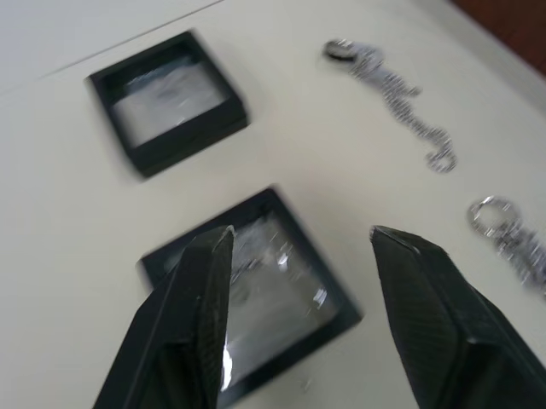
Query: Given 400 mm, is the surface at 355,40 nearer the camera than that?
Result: Yes
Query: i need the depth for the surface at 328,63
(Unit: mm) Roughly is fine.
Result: 215 mm
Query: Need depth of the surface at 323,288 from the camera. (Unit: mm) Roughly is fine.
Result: 151 mm
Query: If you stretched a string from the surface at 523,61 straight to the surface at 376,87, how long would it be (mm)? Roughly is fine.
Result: 85 mm
